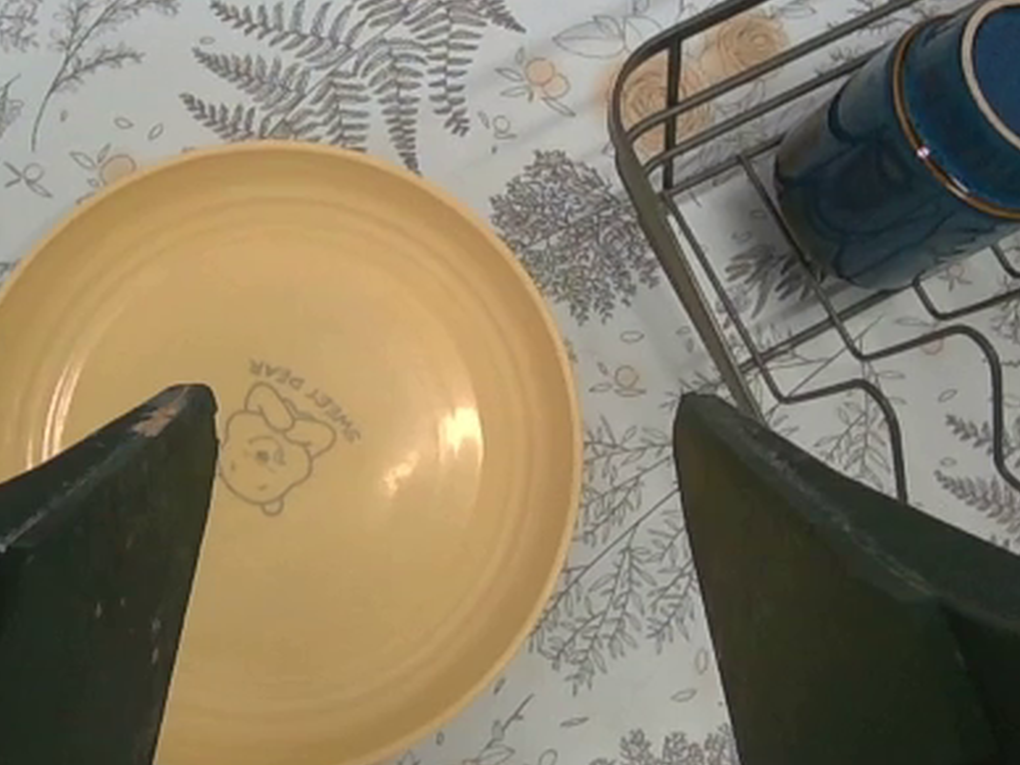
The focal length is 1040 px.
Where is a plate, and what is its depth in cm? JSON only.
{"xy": [377, 348], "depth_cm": 34.8}
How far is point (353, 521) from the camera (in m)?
0.338
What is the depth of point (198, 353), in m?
0.347
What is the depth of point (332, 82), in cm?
37.3
